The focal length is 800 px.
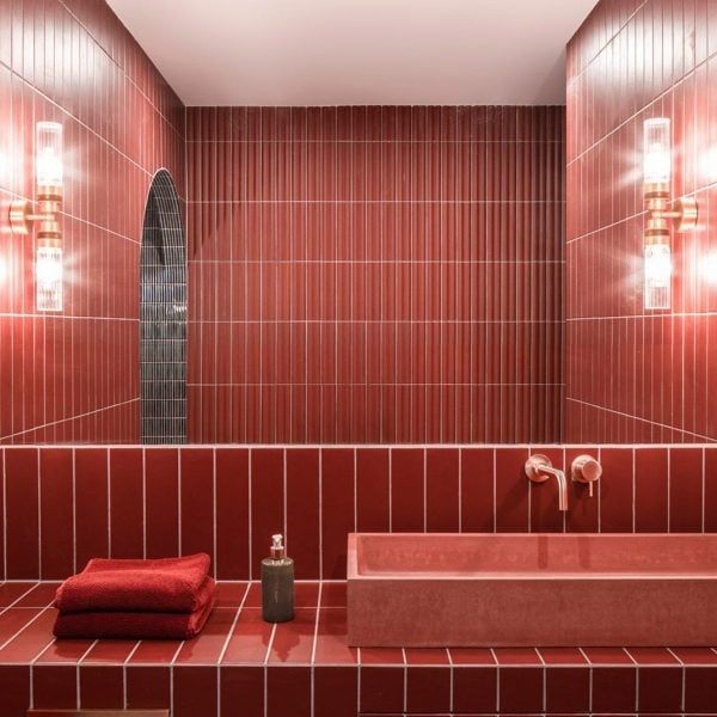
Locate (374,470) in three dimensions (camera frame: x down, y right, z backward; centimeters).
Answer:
(27, 4, -196)

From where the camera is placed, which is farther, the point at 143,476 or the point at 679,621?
the point at 143,476

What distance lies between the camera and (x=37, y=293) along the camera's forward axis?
192 centimetres

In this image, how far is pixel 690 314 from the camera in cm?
194

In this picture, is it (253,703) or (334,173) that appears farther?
(334,173)

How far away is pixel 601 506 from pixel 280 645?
0.88 m

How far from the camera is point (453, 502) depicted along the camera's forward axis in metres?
1.96

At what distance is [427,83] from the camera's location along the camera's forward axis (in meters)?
1.97

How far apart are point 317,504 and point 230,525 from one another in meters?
0.22

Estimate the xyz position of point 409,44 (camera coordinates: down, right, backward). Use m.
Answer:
(-0.79, 0.13, -2.00)

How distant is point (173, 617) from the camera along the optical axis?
1.57 m

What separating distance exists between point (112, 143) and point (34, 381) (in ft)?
2.04

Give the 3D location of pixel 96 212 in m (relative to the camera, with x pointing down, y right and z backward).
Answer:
(-0.36, -0.65, -1.99)

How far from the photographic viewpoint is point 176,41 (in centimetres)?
199

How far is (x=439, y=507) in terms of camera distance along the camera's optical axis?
1.96 metres

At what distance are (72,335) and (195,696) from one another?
0.94 meters

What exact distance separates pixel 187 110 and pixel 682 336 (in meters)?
1.33

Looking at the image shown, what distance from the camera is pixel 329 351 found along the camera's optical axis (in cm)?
197

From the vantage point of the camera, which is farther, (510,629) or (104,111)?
(104,111)

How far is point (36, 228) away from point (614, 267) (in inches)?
55.7

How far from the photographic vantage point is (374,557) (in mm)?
1891
